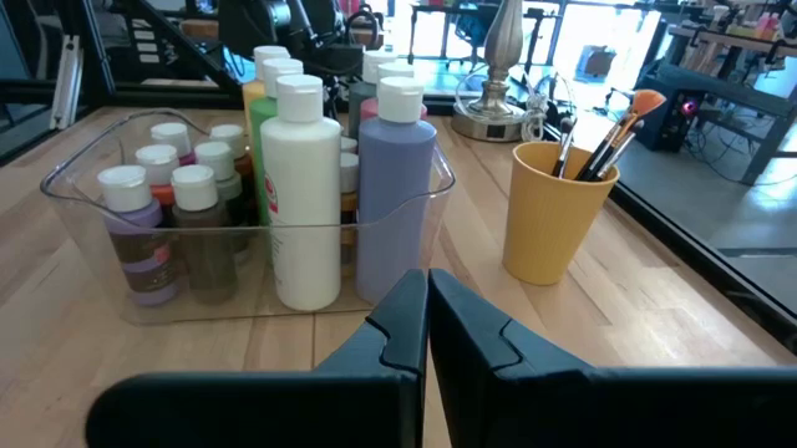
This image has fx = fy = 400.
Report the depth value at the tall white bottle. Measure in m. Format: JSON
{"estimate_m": 0.229}
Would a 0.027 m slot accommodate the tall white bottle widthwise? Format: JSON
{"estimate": false}
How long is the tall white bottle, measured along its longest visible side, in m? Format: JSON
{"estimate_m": 0.161}
